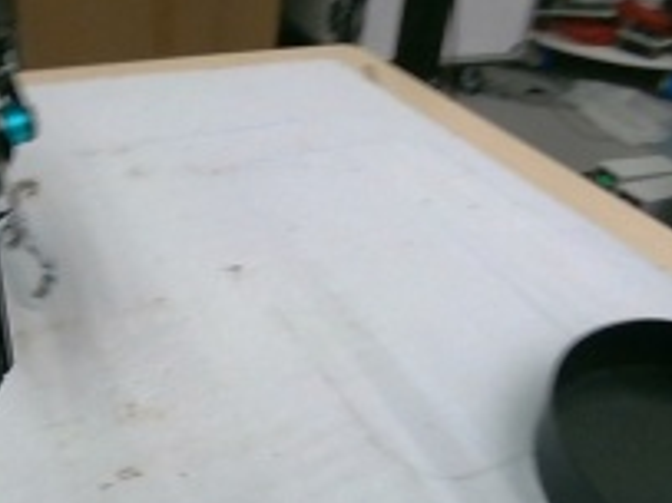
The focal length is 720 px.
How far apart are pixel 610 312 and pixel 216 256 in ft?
0.723

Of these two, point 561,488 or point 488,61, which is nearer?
point 561,488

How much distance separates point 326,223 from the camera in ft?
1.486

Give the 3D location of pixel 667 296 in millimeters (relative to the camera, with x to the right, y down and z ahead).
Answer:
(188, 25, 434)

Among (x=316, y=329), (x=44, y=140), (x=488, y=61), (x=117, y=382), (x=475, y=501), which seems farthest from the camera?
(x=488, y=61)

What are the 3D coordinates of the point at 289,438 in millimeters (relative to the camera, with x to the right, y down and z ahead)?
(-20, 77, 306)

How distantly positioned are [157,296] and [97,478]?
0.116 metres

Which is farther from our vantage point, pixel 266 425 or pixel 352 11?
pixel 352 11

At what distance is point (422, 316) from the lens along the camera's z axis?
389 mm

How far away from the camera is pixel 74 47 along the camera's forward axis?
1.915 m

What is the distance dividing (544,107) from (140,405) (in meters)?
2.429

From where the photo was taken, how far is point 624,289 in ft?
1.427

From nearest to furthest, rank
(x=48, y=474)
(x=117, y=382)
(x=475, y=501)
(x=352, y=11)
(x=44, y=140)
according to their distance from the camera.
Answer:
(x=48, y=474) → (x=475, y=501) → (x=117, y=382) → (x=44, y=140) → (x=352, y=11)

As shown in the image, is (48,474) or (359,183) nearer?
(48,474)

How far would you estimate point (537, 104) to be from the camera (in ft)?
8.416

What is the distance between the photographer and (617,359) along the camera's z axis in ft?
1.191

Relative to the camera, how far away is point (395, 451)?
309 millimetres

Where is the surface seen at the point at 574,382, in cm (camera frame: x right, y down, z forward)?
(11.0, 6.0, 35.2)

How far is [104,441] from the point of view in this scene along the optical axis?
0.948 ft

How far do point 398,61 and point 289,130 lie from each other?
1.046m

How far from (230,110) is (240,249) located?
0.205 metres

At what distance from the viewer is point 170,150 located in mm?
510

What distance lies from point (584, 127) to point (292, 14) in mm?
1061
